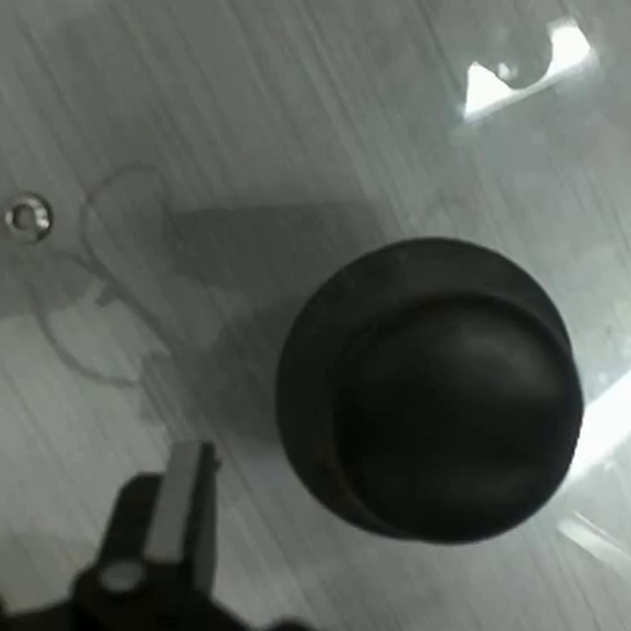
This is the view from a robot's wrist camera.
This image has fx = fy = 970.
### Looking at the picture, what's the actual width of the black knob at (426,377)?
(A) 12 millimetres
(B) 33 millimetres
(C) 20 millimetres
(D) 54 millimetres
D

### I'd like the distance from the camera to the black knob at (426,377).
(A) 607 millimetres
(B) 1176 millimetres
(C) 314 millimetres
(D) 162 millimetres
D

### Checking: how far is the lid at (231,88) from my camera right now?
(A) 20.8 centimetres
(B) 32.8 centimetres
A

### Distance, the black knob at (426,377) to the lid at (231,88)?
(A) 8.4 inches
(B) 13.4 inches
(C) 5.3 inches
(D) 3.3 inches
D

